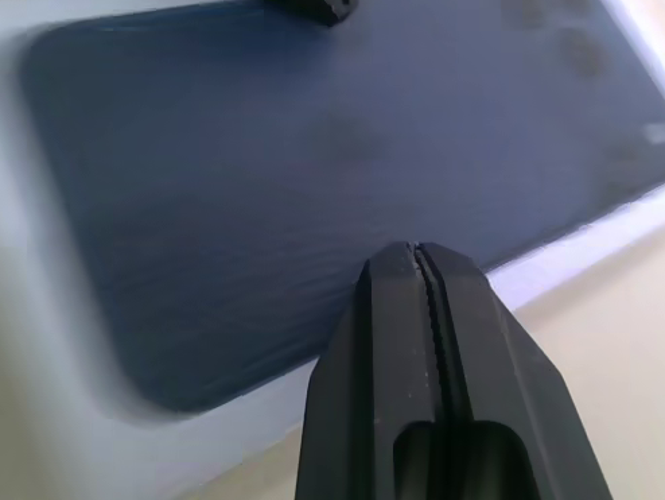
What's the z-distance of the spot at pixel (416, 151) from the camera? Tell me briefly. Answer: The camera sees the spot at pixel (416, 151) at a depth of 0.109 metres.
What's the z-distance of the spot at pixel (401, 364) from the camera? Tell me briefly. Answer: The camera sees the spot at pixel (401, 364) at a depth of 0.064 metres.
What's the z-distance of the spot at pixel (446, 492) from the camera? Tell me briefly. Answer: The camera sees the spot at pixel (446, 492) at a depth of 0.064 metres.
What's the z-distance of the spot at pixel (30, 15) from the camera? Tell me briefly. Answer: The camera sees the spot at pixel (30, 15) at a depth of 0.097 metres.
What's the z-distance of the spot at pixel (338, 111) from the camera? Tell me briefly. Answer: The camera sees the spot at pixel (338, 111) at a depth of 0.106 metres.
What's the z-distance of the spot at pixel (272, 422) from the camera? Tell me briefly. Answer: The camera sees the spot at pixel (272, 422) at a depth of 0.085 metres.
